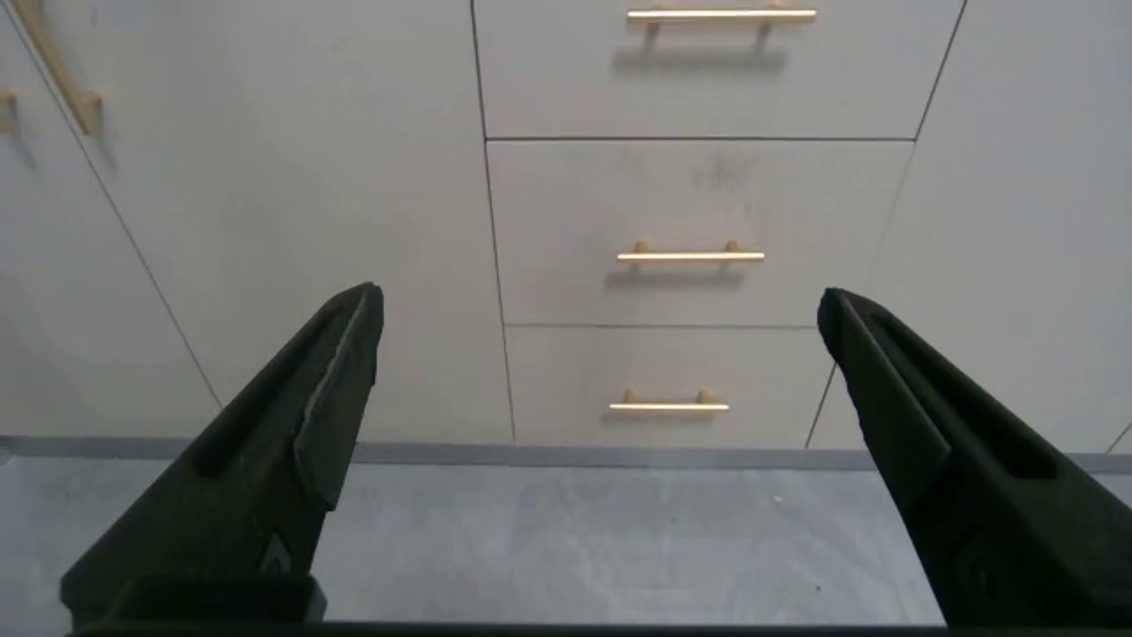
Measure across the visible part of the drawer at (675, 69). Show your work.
Physical size ≈ 40.5 cm
Opposite edges: (481, 69), (938, 69)
Size in the image = 938 − 481 = 457 px
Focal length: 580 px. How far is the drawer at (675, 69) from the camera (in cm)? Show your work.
Distance from the camera = focal length × physical size ÷ size in the image = 580 × 40.5 ÷ 457 = 51.4 cm
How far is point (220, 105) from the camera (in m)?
0.544
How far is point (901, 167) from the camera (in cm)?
57.0
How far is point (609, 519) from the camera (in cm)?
79.8
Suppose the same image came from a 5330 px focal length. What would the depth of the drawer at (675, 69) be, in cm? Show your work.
Distance from the camera = focal length × physical size ÷ size in the image = 5330 × 40.5 ÷ 457 = 472.4 cm
